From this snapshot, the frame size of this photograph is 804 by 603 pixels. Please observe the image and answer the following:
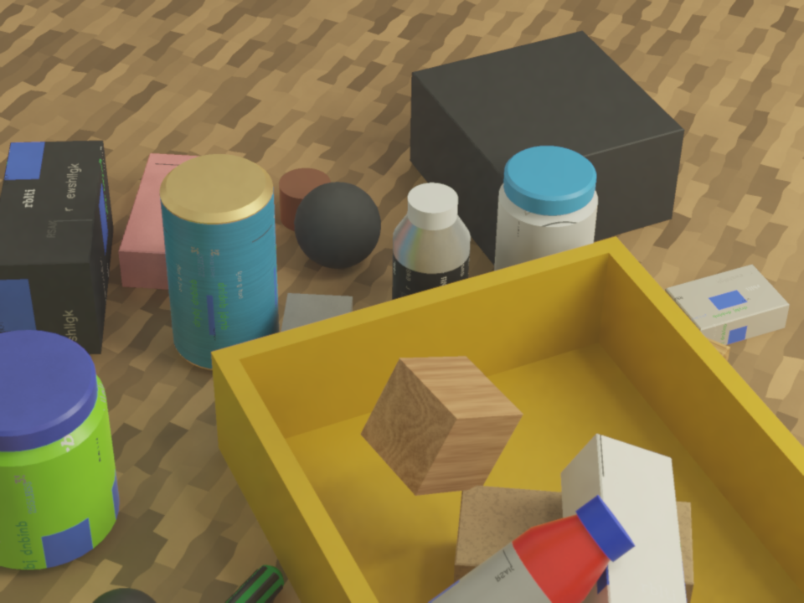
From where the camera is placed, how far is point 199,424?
1.035 meters

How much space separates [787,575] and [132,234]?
463mm

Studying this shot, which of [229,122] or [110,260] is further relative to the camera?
[229,122]

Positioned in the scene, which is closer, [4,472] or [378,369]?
[4,472]

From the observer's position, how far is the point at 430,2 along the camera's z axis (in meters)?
1.410

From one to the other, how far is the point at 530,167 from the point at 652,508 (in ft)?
0.902

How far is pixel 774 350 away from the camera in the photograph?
109.3 centimetres

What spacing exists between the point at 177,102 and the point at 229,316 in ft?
1.011

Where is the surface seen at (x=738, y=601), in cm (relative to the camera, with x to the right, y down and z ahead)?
(18.0, 16.1, 93.3)

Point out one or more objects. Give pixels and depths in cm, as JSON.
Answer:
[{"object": "ball", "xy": [337, 224], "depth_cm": 111.0}, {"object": "box", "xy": [732, 305], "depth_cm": 109.4}]

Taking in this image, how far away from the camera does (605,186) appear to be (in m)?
1.146

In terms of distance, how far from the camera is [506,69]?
119.7 cm

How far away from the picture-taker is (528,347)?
1066mm

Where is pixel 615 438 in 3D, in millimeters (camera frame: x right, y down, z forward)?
(125, 81, 1027)

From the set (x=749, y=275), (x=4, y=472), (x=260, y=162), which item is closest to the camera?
(x=4, y=472)

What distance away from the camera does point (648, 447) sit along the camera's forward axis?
1021 millimetres

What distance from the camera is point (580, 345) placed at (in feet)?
3.563

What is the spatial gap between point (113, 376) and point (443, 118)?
11.09 inches
